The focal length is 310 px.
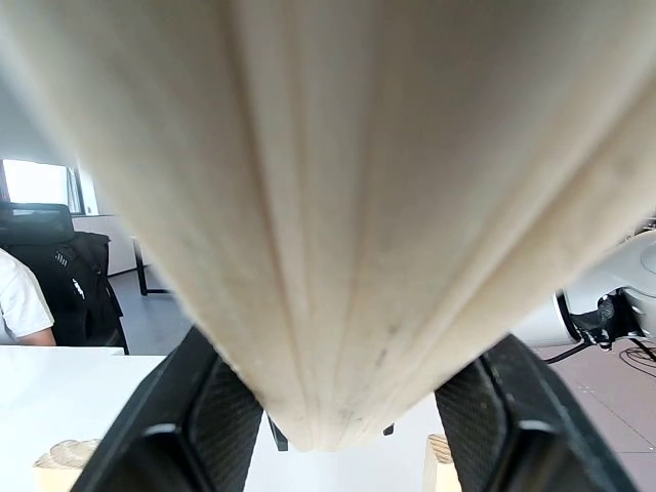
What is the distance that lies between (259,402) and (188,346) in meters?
0.022

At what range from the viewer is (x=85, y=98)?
3.3cm

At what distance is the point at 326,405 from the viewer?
2.81 inches

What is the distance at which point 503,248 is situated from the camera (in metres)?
0.045

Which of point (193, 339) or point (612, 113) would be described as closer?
point (612, 113)

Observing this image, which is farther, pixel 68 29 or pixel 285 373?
pixel 285 373

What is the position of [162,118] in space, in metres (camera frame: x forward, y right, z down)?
(0.034, -0.019, -0.016)

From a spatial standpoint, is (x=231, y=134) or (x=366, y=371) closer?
(x=231, y=134)

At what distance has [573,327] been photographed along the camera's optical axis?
0.813 feet

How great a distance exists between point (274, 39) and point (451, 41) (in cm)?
1.7

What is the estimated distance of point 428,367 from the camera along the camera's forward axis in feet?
0.207

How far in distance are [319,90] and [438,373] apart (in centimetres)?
5.7

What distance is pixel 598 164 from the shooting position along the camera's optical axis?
3.9cm

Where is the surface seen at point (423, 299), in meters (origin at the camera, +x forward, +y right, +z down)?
(0.050, 0.014, 0.005)

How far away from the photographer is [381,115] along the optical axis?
0.109 feet

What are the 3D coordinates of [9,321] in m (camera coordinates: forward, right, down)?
(0.798, -0.852, 0.145)

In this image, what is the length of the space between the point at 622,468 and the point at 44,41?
0.093m

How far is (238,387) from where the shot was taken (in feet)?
0.211

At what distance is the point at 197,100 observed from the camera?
34 mm
